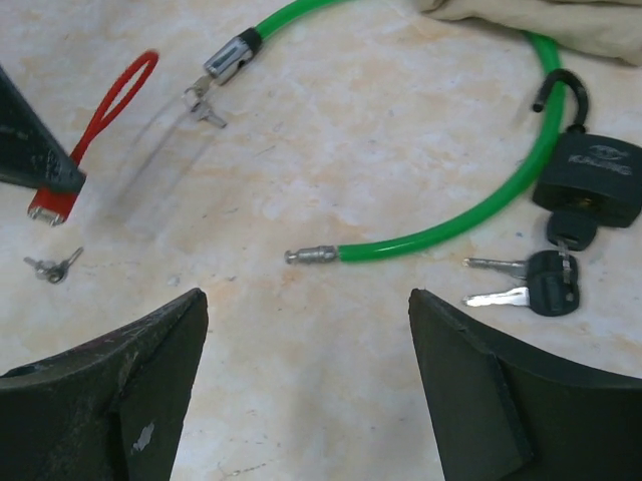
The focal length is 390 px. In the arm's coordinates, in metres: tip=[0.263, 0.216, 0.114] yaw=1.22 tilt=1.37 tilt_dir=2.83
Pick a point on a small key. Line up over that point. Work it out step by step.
Small key: at (547, 293)
Going straight down, the gripper lands at: (340, 354)
Error right in the picture ≈ 0.120 m
Error up in the picture ≈ 0.027 m
Picture right, in the arm's axes = (cos(yaw), sin(yaw)) = (cos(1.22), sin(1.22)) = (0.344, 0.939)
Picture up, in the arm's axes = (-sin(yaw), cos(yaw)) = (-0.939, 0.344)
Move = error right * picture right + error up * picture up = 0.120 * (0.344, 0.939) + 0.027 * (-0.939, 0.344) = (0.016, 0.122) m
Target = tip + move = (0.263, 0.216) + (0.016, 0.122) = (0.279, 0.338) m
Length of the move = sqrt(0.016^2 + 0.122^2) = 0.123 m
Lined up to begin with (within 0.02 m)? 0.123 >= 0.02, so no
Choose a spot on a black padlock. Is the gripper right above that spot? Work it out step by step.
Black padlock: at (589, 184)
Going straight down, the gripper lands at: (340, 354)
Error right in the picture ≈ 0.151 m
Error up in the picture ≈ 0.085 m
Picture right, in the arm's axes = (cos(yaw), sin(yaw)) = (cos(1.22), sin(1.22)) = (0.344, 0.939)
Picture up, in the arm's axes = (-sin(yaw), cos(yaw)) = (-0.939, 0.344)
Move = error right * picture right + error up * picture up = 0.151 * (0.344, 0.939) + 0.085 * (-0.939, 0.344) = (-0.028, 0.171) m
Target = tip + move = (0.263, 0.216) + (-0.028, 0.171) = (0.235, 0.387) m
Length of the move = sqrt((-0.028)^2 + 0.171^2) = 0.173 m
Lined up (within 0.02 m)? 0.173 >= 0.02, so no
